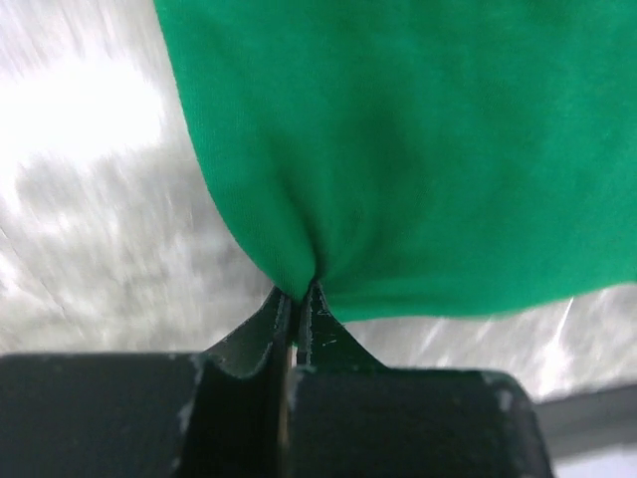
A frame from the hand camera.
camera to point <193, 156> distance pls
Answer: About 0.114 m
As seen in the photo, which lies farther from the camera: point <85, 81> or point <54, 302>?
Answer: Point <54, 302>
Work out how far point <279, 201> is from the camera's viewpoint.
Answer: About 0.129 m
